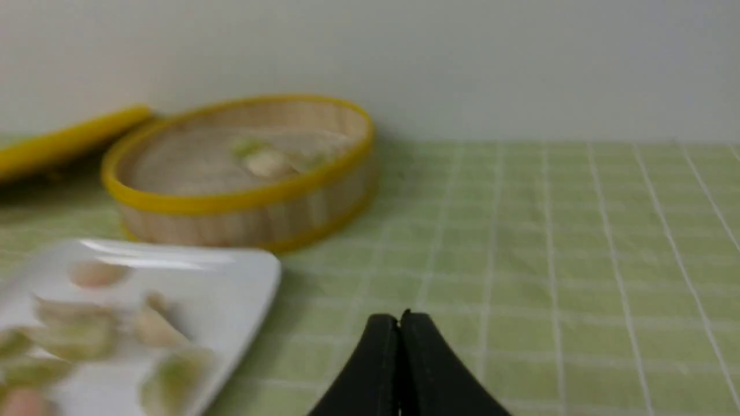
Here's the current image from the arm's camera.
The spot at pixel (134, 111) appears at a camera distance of 69.5 centimeters.
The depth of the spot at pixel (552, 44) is 55.2 centimeters.
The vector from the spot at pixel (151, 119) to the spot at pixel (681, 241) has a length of 65.5 centimeters.
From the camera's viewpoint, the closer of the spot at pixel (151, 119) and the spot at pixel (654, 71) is the spot at pixel (654, 71).
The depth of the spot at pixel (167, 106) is 72.2 centimeters.
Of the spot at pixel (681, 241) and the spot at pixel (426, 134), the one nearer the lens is the spot at pixel (681, 241).
